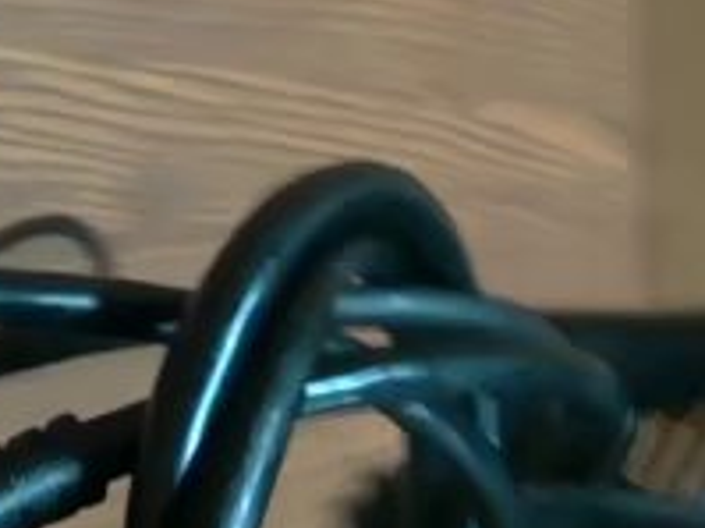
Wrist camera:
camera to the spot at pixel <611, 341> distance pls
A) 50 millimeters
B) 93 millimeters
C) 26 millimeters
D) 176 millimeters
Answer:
D
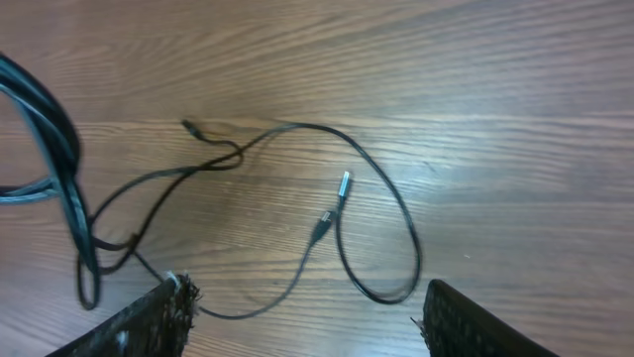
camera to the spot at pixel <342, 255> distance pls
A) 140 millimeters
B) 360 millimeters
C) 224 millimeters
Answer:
B
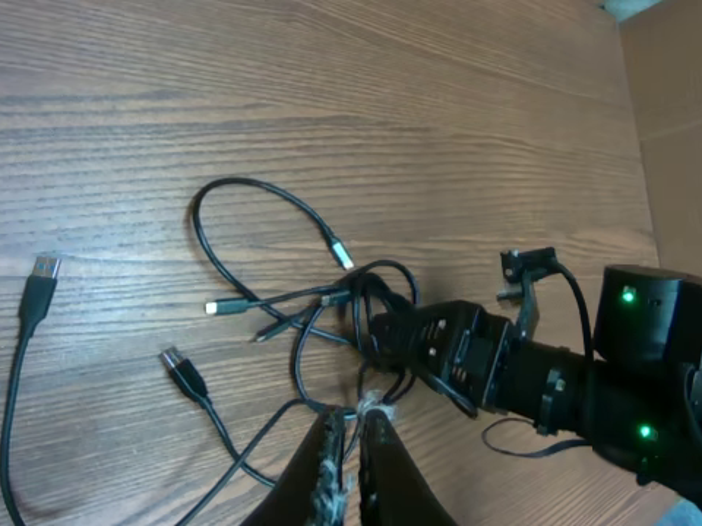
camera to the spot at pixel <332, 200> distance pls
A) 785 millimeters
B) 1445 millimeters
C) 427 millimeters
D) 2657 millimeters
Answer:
C
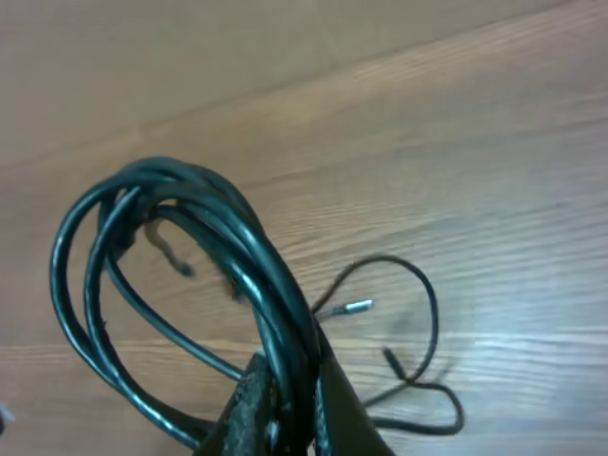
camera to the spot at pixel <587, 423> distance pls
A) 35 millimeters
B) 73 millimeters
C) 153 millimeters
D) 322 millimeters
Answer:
D
